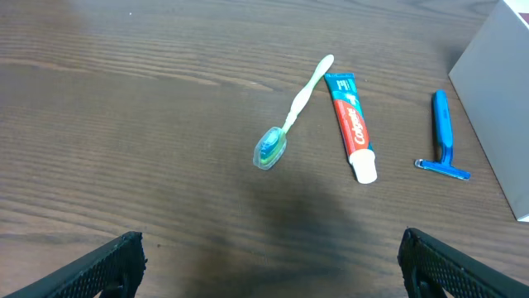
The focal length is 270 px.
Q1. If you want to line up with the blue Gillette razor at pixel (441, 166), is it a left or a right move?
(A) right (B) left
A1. A

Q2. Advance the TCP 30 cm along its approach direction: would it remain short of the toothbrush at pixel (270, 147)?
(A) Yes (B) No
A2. B

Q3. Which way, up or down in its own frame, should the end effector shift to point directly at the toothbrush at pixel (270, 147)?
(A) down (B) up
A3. A

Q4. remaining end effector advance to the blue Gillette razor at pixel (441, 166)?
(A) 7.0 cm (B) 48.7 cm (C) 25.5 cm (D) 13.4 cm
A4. D

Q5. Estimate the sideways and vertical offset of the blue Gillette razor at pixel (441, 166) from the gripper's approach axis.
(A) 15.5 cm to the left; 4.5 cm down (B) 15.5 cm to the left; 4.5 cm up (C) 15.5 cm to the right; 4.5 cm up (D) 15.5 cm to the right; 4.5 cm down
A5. D

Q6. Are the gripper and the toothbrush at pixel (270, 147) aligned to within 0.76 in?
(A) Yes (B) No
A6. B

